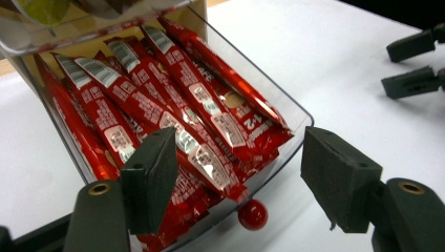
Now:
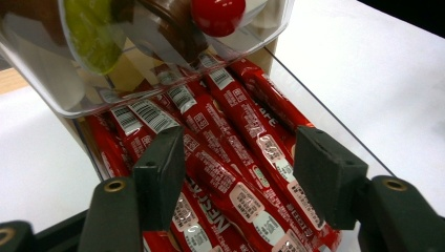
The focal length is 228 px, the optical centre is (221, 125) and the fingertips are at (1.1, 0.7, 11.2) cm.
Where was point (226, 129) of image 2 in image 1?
[164, 81]
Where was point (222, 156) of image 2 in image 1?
[158, 100]
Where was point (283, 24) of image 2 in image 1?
out of view
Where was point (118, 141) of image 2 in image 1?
[69, 92]
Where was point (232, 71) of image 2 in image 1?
[173, 37]
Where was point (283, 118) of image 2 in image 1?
[218, 74]
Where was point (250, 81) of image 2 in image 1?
[188, 44]
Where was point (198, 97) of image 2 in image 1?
[142, 58]
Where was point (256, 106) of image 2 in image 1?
[195, 67]
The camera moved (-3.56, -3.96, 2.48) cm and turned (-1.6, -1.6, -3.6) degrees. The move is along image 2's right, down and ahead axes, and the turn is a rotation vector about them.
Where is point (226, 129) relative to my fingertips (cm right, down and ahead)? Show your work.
Match in image 1: (164, 81)
Lens distortion: small
With the camera's turn undone = (164, 81) rotated by (1.6, 1.6, 3.6) degrees = (173, 71)
Disparity in y = 71 - 129 = -58 px
Pixels from centre = 71 - 125 = -54 px
Depth = (focal length * move down - pixels from centre * move ahead) / disparity = (228 * (-3.96) - (-54) * 2.48) / (-58) = (-902.88 - (-133.92)) / (-58) = -768.96 / (-58) = 13.3 cm
Right of the camera = (x - centre x) * depth / focal length = (226 - 221) * 13.3 / 228 = 0.3 cm
Down from the camera = (y - centre y) * depth / focal length = (129 - 125) * 13.3 / 228 = 0.2 cm
Offset = (right, down, depth) - fingertips = (0.3, 0.2, 13.3) - (1.1, 0.7, 11.2) = (-0.8, -0.5, 2.1) cm
Between the fingers? no
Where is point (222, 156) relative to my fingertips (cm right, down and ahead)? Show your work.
Match in image 1: (158, 100)
Lens distortion: small
With the camera's turn undone = (158, 100) rotated by (1.6, 1.6, 3.6) degrees = (166, 90)
Disparity in y = 90 - 156 = -66 px
Pixels from centre = 90 - 125 = -35 px
Depth = (focal length * move down - pixels from centre * move ahead) / disparity = (228 * (-3.96) - (-35) * 2.48) / (-66) = (-902.88 - (-86.8)) / (-66) = -816.08 / (-66) = 12.4 cm
Right of the camera = (x - centre x) * depth / focal length = (222 - 221) * 12.4 / 228 = 0.1 cm
Down from the camera = (y - centre y) * depth / focal length = (156 - 125) * 12.4 / 228 = 1.7 cm
Offset = (right, down, depth) - fingertips = (0.1, 1.7, 12.4) - (1.1, 0.7, 11.2) = (-1.0, 1.0, 1.2) cm
Between the fingers? maybe
